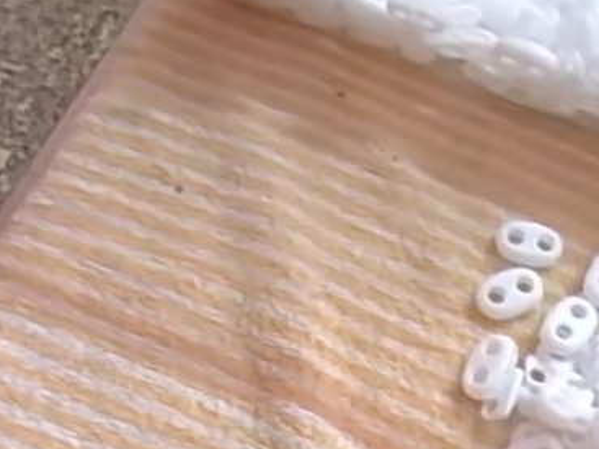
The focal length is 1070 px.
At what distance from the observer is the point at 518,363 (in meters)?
0.34

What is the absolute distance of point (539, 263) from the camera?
1.170 ft

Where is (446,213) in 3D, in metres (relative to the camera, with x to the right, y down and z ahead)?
(0.051, -0.004, 0.370)

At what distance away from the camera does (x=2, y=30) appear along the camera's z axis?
1.04 m

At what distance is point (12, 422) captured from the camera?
34.8cm

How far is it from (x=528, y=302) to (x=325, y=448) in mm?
81

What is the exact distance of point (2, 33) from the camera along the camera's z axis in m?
1.04

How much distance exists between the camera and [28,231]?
376 mm

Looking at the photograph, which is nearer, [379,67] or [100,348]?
[100,348]

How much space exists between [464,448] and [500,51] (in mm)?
129

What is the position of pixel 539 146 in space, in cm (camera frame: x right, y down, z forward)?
(8.8, -2.8, 38.6)

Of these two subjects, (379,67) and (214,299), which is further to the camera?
(379,67)

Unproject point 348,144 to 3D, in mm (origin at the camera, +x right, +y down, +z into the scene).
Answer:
(18, -29, 385)

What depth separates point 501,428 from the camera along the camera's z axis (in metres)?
0.34

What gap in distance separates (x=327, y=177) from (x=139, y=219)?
0.07 meters

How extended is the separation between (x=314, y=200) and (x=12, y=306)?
105mm

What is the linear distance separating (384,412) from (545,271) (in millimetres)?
72

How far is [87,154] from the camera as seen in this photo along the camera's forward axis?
0.39 metres

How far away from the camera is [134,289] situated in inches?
14.46

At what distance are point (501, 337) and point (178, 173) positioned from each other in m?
0.13
